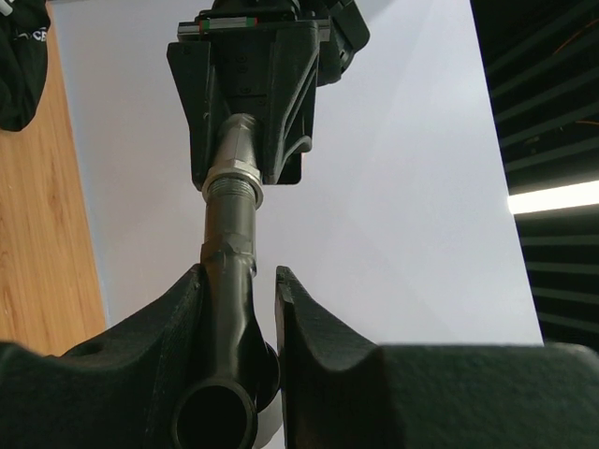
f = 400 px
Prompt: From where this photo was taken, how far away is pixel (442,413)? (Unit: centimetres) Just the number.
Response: 3.2

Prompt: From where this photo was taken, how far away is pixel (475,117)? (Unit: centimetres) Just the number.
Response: 96.9

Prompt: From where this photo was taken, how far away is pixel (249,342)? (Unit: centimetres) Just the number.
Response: 11.3

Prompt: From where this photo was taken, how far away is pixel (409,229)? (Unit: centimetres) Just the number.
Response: 92.5

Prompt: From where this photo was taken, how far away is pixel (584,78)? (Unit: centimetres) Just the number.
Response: 206.2

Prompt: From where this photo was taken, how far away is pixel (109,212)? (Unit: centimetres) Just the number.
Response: 78.8

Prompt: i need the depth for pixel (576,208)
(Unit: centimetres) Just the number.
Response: 222.0

